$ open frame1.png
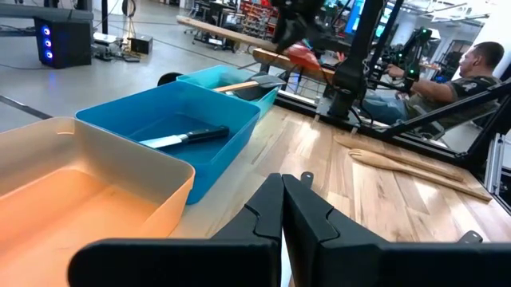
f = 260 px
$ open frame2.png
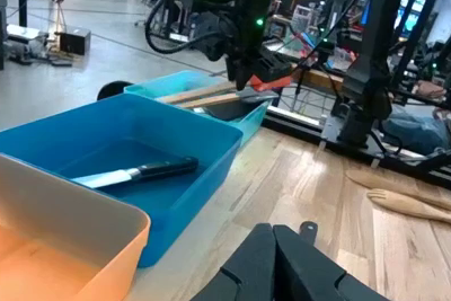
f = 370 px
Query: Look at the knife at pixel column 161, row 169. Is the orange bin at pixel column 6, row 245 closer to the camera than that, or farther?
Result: Closer.
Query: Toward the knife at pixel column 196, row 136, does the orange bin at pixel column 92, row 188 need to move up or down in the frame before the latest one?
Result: Up.
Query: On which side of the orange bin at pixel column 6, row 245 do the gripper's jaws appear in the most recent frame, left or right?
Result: Right.
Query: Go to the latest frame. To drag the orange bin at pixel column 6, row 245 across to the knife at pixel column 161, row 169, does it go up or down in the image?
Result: Up.
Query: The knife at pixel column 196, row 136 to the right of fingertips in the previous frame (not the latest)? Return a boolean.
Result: False
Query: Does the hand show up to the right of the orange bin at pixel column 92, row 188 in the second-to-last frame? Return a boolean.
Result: True
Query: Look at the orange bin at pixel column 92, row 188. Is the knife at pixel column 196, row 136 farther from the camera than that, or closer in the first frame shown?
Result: Farther.
